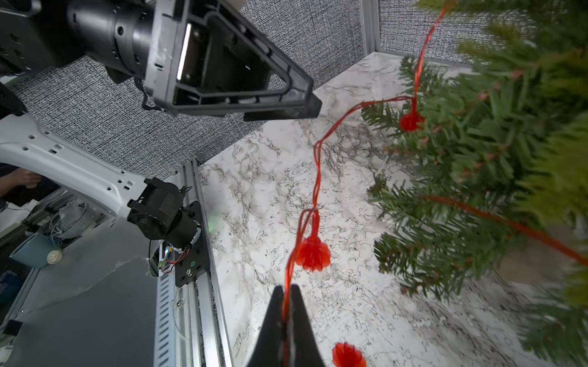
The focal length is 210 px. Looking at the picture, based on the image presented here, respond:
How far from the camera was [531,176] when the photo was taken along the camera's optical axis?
10.3 cm

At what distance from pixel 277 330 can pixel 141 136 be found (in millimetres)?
737

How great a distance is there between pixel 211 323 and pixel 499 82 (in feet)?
1.428

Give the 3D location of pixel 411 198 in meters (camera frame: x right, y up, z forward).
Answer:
(0.094, -0.011, 0.175)

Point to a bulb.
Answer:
(312, 254)

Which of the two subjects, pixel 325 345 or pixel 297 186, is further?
pixel 297 186

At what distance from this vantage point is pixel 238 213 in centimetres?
49.3

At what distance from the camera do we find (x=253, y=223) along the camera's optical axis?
0.461 metres

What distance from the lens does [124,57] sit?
6.42 inches

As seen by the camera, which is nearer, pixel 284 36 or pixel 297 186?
pixel 297 186

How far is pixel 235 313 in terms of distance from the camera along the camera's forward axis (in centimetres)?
35.0

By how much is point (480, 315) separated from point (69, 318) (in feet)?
2.505

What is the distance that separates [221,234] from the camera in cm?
47.3

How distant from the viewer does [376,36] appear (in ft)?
2.439

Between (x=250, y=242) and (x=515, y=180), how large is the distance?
39.3 centimetres

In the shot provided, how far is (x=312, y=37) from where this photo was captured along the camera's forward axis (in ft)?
2.258

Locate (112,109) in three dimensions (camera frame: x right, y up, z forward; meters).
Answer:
(-0.495, 0.188, 0.557)
